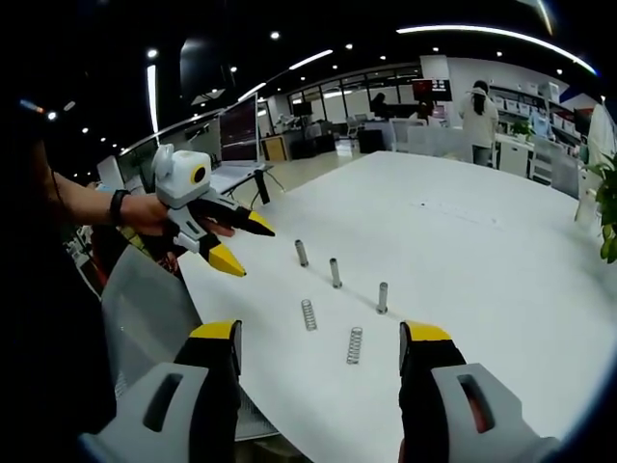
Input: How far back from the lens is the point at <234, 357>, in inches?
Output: about 3.0 inches
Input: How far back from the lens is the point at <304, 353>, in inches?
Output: about 9.8 inches
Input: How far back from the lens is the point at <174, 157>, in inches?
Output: about 7.9 inches
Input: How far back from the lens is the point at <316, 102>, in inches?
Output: about 198.2 inches
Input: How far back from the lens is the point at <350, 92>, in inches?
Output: about 184.3 inches
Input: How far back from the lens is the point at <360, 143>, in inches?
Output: about 171.7 inches
